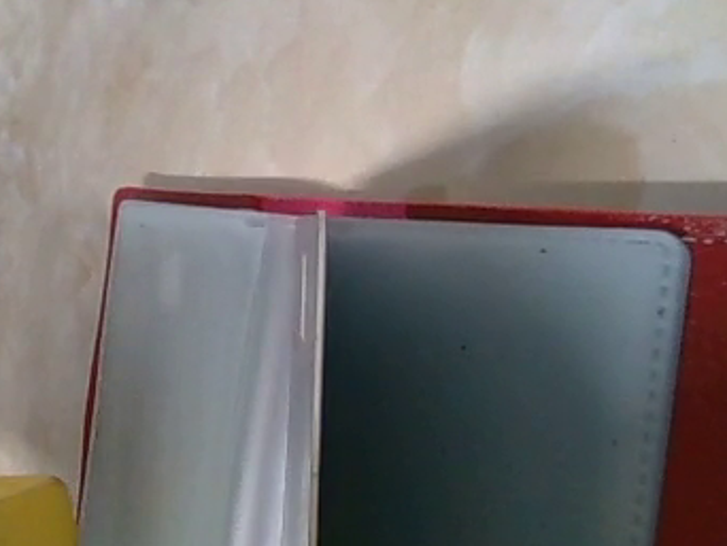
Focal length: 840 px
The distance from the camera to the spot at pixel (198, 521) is 0.15m.
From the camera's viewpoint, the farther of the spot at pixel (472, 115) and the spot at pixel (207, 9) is the spot at pixel (207, 9).
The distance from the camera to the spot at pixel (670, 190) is 0.09m.
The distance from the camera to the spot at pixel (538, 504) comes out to 0.09m.
